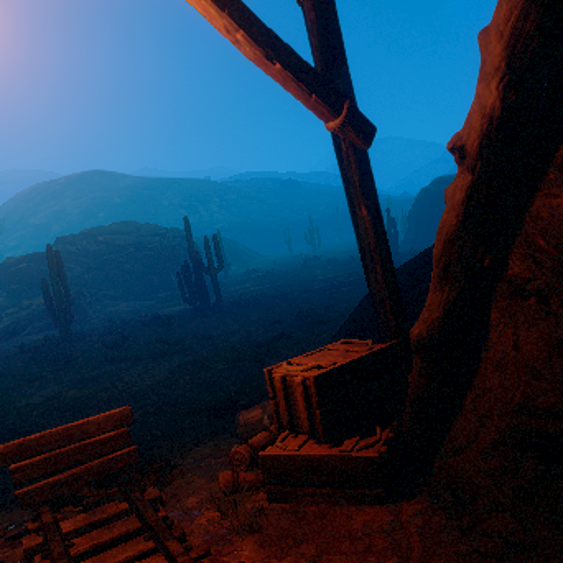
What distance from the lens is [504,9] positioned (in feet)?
10.2

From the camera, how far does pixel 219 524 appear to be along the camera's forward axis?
164 inches

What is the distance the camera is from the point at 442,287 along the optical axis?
3834 mm

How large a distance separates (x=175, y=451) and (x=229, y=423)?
1.00 m

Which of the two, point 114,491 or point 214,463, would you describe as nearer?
point 114,491

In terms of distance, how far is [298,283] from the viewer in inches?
1053

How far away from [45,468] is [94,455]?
427 mm

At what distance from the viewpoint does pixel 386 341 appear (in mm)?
5011

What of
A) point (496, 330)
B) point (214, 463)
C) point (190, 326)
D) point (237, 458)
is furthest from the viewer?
point (190, 326)

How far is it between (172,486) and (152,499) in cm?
63

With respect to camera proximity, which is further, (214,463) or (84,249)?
(84,249)

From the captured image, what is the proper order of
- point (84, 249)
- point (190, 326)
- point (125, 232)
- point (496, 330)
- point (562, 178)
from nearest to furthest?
point (562, 178)
point (496, 330)
point (190, 326)
point (84, 249)
point (125, 232)

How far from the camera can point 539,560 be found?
3.03 meters

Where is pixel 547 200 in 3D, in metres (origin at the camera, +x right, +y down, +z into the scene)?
(1.67, -0.49, 3.27)

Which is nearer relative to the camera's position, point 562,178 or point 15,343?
point 562,178

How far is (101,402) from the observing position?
1068 cm

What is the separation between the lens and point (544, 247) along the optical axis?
10.8 feet

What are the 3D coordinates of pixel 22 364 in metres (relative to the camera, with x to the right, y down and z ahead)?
(-7.65, 2.59, 16.03)

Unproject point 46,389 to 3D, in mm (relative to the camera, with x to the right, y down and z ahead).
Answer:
(-5542, 2653, 12726)

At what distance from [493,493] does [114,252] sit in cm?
3203

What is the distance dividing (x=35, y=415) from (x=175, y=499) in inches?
246

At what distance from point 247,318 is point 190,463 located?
12.2m

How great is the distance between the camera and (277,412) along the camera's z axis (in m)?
4.69
